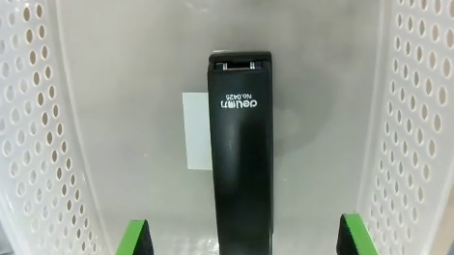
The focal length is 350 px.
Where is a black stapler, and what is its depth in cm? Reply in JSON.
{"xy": [240, 166], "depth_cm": 15.8}
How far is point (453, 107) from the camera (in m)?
0.120
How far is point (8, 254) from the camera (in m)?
0.226
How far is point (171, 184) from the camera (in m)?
0.217
